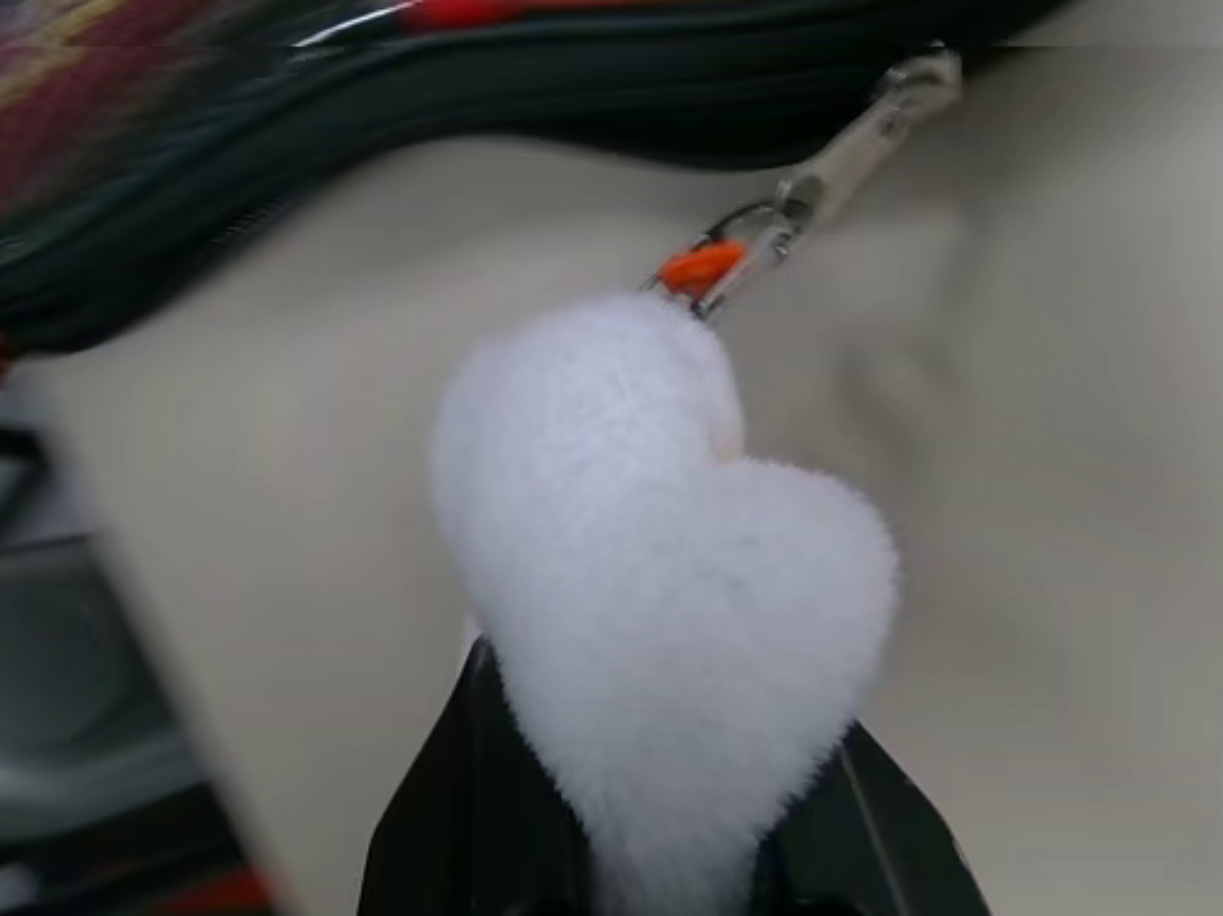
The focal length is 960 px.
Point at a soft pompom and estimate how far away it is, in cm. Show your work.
Pixel: (674, 621)
Edge pixels: (516, 719), (897, 596)
Apparent size = √((897 - 516)² + (719 - 596)²) = 400 px
True size ≈ 2.7 cm
Distance from the camera = focal length × true size / apparent size = 960 × 2.7 / 400 = 6.5 cm
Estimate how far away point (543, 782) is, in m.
0.064
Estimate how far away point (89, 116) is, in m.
0.153
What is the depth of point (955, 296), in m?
0.146
